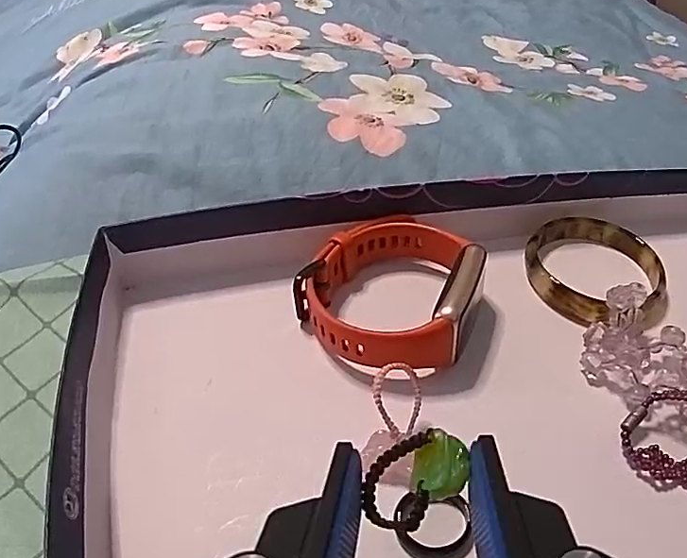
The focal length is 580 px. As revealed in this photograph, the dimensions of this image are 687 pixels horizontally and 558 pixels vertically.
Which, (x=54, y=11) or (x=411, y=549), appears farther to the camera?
(x=54, y=11)

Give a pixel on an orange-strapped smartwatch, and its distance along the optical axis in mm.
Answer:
[387, 304], 221 mm

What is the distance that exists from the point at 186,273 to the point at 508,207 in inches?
5.39

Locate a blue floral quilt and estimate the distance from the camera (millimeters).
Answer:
(310, 59), 549 millimeters

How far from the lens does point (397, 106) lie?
49.9 cm

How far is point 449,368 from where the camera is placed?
0.646 ft

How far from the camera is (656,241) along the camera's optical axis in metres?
0.252

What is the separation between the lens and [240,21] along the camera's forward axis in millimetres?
647

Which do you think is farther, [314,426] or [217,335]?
[217,335]

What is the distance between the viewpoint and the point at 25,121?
58.2cm

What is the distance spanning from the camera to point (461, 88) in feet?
1.808

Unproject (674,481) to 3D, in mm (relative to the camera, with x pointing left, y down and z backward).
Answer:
(-105, 65, -157)

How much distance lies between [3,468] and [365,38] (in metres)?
0.661

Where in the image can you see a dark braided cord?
(372, 481)

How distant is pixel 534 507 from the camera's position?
92 mm

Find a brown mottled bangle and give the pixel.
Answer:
(594, 268)

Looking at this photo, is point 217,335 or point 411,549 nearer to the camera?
point 411,549

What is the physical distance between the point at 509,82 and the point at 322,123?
0.923 feet

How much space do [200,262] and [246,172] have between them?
208mm

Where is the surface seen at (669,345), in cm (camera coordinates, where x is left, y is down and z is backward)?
(-11.9, 2.4, -18.9)

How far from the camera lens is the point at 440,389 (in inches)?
7.51
